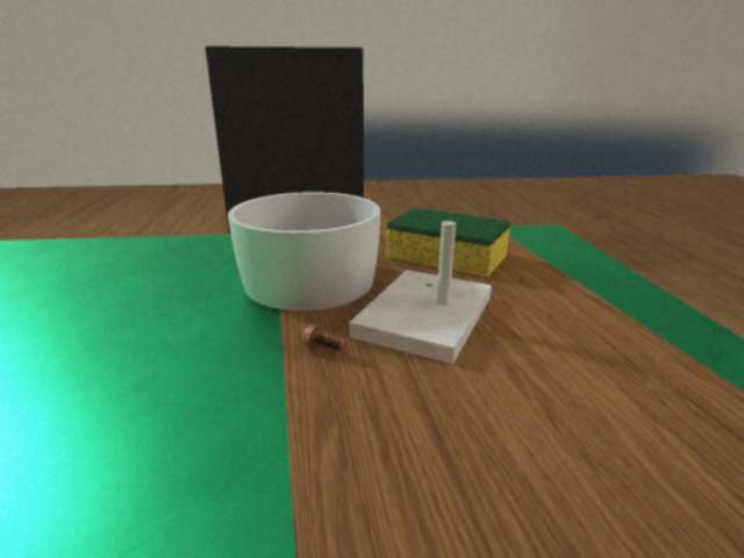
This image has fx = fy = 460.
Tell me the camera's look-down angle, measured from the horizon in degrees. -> About 24°.
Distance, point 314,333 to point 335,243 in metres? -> About 0.068 meters.
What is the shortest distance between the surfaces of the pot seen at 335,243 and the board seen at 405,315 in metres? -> About 0.018 meters.
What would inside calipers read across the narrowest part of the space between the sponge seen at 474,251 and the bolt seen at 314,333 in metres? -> About 0.155 meters.
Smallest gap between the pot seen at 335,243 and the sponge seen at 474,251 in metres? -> About 0.028 meters.
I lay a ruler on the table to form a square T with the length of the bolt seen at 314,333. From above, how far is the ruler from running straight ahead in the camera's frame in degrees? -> About 30°.
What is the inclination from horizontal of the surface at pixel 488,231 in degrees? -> About 1°.
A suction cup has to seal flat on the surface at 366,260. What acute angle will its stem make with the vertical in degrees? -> About 84°.
